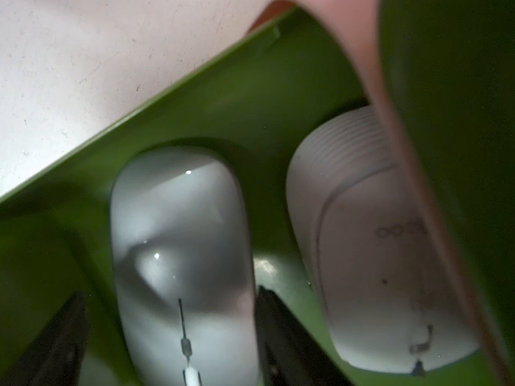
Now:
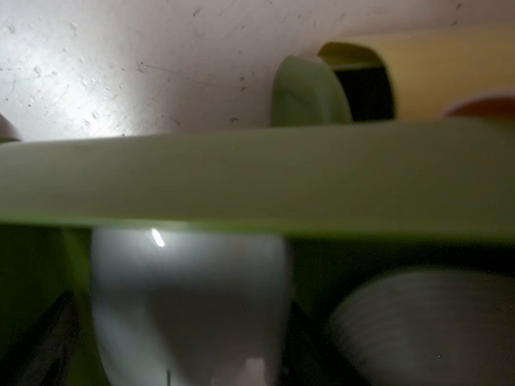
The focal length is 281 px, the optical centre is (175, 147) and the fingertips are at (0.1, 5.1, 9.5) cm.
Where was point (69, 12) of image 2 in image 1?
[59, 125]
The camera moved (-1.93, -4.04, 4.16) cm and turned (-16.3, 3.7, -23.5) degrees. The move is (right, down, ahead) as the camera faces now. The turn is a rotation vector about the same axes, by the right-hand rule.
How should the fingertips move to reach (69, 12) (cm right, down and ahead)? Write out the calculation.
In image 1: (59, 125)
Lens distortion: small, but non-square pixels can throw off triangulation
Depth ≈ 13.5 cm
Right of the camera ≈ -5.1 cm
Down from the camera ≈ -6.0 cm
Offset = (right, down, depth) − fingertips = (-5.1, -6.0, 13.5) − (0.1, 5.1, 9.5) = (-5.2, -11.1, 4.0) cm
If I closed now, would that point be between the fingertips? no
